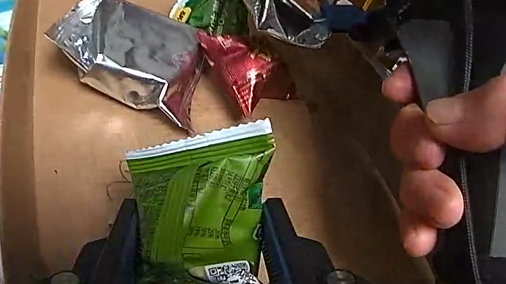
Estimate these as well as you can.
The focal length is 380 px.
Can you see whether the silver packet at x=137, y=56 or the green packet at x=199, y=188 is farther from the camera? silver packet
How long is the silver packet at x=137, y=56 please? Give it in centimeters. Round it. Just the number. 8
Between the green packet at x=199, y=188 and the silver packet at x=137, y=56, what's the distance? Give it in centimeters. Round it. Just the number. 10
